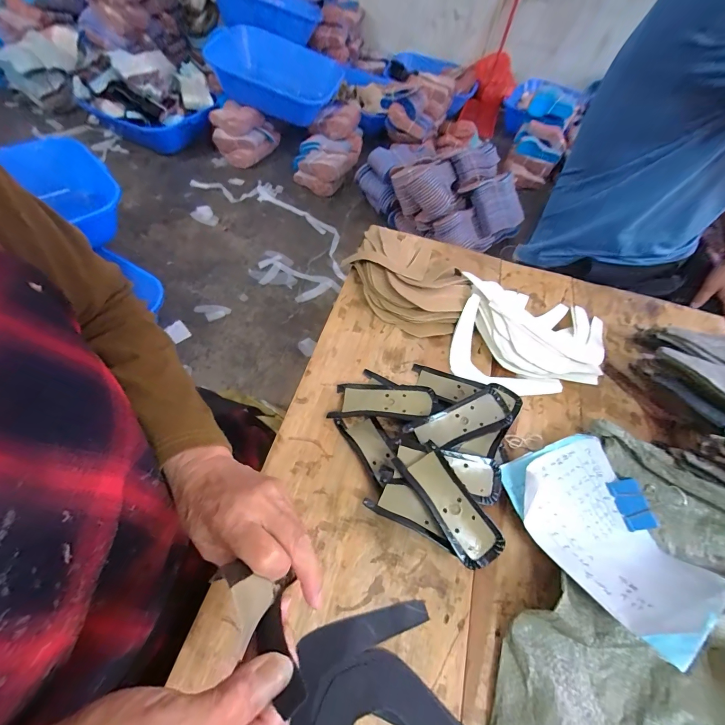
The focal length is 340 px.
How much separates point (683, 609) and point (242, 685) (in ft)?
1.158

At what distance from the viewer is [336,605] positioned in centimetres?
31.1

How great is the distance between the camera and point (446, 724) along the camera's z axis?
0.901ft

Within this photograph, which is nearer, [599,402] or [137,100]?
[599,402]

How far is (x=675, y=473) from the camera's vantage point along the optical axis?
387 millimetres

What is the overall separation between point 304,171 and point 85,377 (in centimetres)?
182.7

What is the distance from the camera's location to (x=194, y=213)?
5.310 ft

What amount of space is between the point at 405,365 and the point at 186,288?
4.024 ft

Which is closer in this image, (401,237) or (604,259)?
(401,237)

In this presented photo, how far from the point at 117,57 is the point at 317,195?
1165 millimetres

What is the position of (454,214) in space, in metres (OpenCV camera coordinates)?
(0.403, -0.652, 1.509)

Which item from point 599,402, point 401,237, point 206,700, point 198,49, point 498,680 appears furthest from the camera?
point 198,49

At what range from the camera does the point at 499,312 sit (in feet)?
1.557

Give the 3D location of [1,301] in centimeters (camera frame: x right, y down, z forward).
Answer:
(-18.5, -3.2, 17.6)

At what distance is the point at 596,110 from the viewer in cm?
75.4

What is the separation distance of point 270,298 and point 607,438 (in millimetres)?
1253

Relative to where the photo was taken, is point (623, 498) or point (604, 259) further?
point (604, 259)

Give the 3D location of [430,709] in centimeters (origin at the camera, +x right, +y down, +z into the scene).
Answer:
(5.6, 28.2, 27.9)

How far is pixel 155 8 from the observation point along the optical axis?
1.817m

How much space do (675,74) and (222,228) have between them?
5.172ft

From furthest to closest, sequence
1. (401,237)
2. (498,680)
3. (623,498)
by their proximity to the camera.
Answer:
(401,237) > (623,498) > (498,680)

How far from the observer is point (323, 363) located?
0.442m

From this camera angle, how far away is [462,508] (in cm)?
32.9
